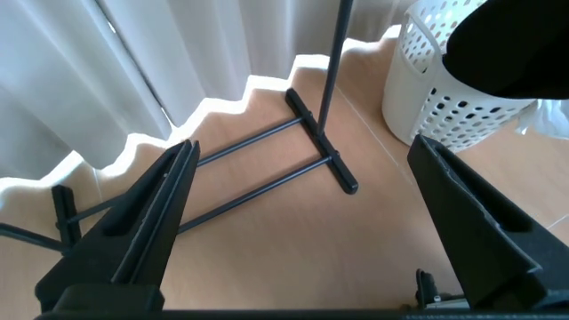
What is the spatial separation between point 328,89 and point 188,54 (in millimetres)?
388

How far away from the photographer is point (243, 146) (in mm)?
917

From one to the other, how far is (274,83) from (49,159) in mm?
703

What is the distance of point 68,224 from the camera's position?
0.786 metres

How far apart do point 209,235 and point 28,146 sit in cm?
50.4

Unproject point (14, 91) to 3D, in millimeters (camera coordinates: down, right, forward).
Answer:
(-132, -520, 566)

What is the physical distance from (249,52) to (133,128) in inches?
16.40

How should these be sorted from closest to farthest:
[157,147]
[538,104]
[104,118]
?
[538,104] → [104,118] → [157,147]

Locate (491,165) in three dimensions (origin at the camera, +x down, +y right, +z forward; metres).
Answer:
(0.021, 0.645, 0.890)

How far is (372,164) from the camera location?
2.930 feet

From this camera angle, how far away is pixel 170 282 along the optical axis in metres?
0.746

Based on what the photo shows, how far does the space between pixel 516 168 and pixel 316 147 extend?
61.6cm

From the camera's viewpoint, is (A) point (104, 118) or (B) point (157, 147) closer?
(A) point (104, 118)

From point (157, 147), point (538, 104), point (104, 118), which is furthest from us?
point (157, 147)

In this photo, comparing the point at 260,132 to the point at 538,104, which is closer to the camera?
the point at 538,104

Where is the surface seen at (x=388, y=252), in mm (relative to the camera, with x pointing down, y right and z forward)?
(248, 284, 775)

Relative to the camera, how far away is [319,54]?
3.384 feet

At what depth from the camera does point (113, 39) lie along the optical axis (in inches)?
23.22

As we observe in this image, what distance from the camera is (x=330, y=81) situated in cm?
68.1

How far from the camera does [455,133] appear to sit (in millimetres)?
764

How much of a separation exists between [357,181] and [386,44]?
0.586 meters

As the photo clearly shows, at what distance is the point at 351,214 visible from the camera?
82.3 centimetres

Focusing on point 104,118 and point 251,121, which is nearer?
point 104,118
